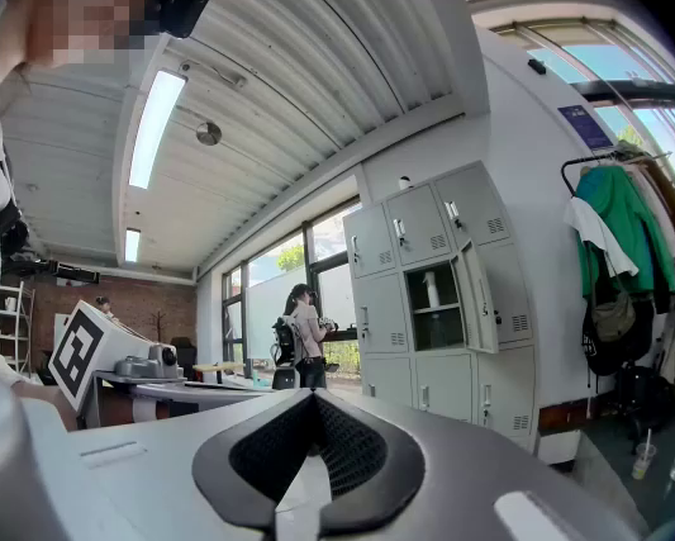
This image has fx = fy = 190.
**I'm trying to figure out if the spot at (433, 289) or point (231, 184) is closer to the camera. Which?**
spot at (433, 289)

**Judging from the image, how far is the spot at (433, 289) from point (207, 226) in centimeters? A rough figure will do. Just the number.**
322

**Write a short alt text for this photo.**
Wide-angle view of a workroom with grey lockers

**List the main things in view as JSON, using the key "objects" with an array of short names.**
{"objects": ["grey metal lockers", "person with a backpack", "hanging clothes", "windows", "ceiling lights", "black-and-white square marker", "white shelf", "brick wall", "plastic cup with a straw", "gripper"]}

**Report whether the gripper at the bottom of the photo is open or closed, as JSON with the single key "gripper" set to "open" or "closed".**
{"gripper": "closed"}

